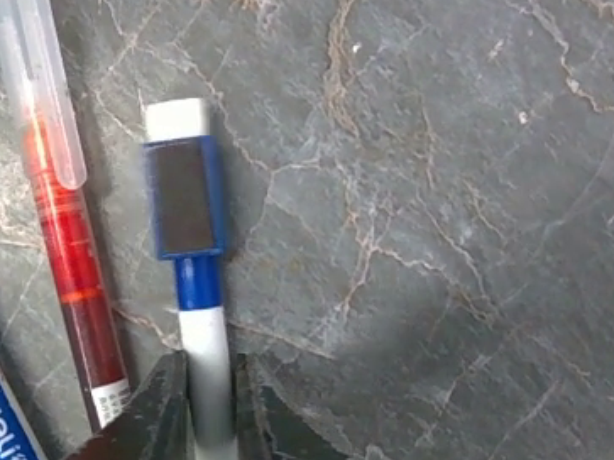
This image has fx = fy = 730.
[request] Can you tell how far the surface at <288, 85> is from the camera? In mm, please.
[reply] It's 152 mm away.
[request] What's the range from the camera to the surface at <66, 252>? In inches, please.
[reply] The depth is 5.6 in.
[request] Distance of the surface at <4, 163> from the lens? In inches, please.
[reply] 5.9 in from the camera.
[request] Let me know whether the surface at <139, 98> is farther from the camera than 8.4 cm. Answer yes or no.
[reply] Yes.
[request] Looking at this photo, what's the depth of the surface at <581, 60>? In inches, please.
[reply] Somewhere near 6.1 in.
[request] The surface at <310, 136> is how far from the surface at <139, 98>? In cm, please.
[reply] Just about 3.6 cm.
